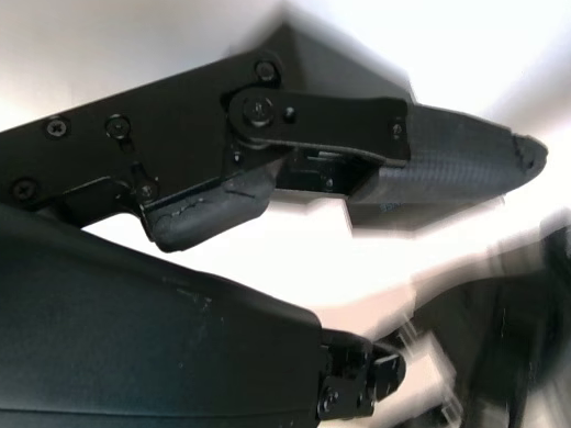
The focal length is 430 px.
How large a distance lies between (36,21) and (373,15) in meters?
0.123

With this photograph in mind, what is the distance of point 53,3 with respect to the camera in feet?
0.446

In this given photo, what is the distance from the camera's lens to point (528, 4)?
0.611ft

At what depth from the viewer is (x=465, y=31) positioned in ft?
0.635

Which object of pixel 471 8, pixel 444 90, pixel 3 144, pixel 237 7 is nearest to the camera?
pixel 3 144

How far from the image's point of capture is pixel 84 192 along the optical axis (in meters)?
0.075

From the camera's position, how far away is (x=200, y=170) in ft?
0.261

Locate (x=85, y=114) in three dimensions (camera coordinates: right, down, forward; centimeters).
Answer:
(-3.5, -1.7, 7.5)

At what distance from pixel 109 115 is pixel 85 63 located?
104mm

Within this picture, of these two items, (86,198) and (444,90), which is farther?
(444,90)

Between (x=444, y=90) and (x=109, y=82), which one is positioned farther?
(x=444, y=90)

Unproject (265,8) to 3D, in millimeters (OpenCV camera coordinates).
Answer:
(-7, -75, 155)

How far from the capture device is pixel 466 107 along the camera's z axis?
262 mm

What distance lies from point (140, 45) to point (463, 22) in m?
0.138

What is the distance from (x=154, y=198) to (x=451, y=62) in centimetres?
18.9

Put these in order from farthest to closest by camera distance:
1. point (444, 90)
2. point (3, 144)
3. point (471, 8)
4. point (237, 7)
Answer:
point (444, 90)
point (471, 8)
point (237, 7)
point (3, 144)

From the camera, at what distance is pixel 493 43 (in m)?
0.207

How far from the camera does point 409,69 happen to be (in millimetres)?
211

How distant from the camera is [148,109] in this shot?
0.079 m

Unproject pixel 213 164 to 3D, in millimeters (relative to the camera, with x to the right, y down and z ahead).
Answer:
(-13, -9, 81)

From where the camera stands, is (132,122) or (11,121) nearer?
(132,122)

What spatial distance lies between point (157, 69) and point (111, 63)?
0.058 feet

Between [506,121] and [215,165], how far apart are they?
0.274 meters
